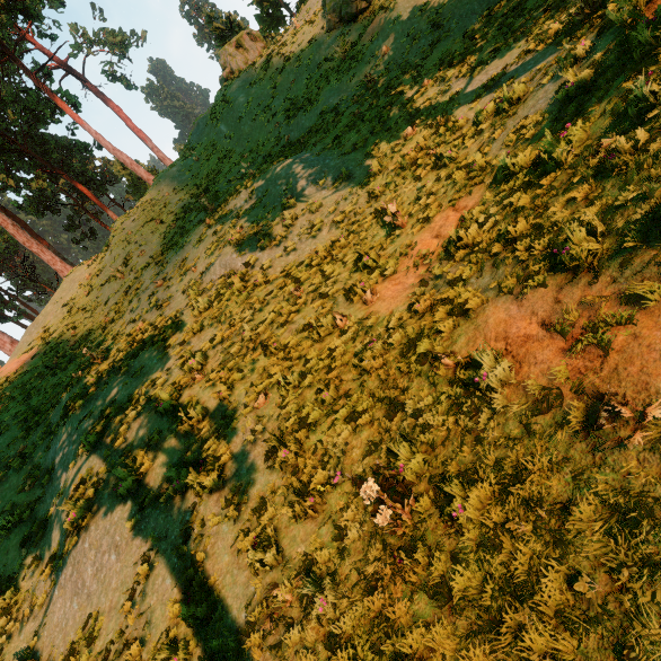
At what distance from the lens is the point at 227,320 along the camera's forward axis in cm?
1051

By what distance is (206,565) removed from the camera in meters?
5.50

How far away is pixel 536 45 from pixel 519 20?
3125mm

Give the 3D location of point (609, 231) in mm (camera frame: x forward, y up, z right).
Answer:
(4200, 1118, 3178)

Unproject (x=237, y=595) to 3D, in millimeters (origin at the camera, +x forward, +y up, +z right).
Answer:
(4888, -3686, -1301)

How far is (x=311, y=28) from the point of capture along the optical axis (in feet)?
75.2

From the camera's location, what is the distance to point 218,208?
1807 centimetres

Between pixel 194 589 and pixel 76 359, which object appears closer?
pixel 194 589

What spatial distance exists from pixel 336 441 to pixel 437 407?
1.74 meters

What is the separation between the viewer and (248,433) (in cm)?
690

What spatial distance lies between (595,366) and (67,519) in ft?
32.9

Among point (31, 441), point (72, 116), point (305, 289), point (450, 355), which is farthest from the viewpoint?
point (72, 116)

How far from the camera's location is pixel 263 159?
21536 mm

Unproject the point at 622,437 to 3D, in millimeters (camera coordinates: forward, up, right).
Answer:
(2908, -861, 2341)

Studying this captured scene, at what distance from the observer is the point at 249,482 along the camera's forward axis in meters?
6.10

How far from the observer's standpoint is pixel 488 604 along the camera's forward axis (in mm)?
2934

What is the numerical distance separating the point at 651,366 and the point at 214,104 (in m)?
30.9

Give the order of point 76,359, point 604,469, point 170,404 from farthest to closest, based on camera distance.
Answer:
point 76,359
point 170,404
point 604,469

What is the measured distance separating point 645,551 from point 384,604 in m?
2.38

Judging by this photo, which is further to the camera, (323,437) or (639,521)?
(323,437)

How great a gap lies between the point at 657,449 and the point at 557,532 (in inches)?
38.5

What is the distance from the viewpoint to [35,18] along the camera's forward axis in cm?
3227

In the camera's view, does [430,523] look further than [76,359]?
No
